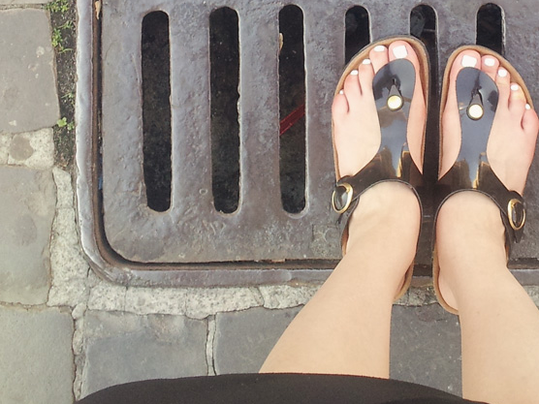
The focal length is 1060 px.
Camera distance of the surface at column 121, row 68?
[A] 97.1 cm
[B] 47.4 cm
A
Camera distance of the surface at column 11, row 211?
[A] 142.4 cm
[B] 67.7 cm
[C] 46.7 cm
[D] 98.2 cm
D
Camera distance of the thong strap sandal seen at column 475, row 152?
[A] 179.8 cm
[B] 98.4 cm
B
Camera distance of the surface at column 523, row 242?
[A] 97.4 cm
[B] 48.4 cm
A
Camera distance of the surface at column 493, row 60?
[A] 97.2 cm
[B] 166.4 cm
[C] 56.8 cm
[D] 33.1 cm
A
